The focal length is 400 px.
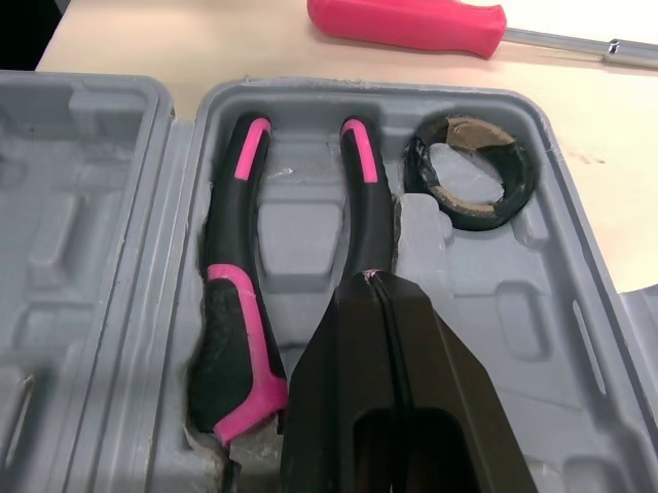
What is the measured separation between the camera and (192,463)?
90 mm

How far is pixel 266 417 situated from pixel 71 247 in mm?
79

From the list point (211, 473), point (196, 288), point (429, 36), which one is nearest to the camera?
point (211, 473)

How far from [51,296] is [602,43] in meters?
0.257

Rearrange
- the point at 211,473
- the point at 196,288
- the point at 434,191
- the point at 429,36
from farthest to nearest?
the point at 429,36
the point at 434,191
the point at 196,288
the point at 211,473

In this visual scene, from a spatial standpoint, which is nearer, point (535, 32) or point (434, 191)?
point (434, 191)

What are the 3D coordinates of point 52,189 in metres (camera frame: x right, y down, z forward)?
(-0.092, -0.019, 0.133)

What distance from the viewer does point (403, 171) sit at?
0.143 m

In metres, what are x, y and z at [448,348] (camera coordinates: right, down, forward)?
(0.019, 0.017, 0.067)

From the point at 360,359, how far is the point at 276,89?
0.110 meters

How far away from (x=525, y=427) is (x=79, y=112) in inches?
6.70

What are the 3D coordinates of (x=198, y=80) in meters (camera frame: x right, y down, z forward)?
(-0.057, -0.071, 0.173)

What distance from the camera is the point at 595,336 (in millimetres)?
111

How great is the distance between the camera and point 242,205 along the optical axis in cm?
12.3

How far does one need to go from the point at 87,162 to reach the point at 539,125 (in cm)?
15.9

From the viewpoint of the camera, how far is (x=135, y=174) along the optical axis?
0.121 meters

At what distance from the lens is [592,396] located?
10.7 centimetres

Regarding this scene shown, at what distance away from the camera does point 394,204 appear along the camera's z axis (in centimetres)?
13.2

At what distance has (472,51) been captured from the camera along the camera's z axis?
0.193 metres

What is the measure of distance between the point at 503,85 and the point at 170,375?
18.2 centimetres

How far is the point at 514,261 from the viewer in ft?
0.417

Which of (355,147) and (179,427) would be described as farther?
(355,147)

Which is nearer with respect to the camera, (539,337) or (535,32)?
(539,337)
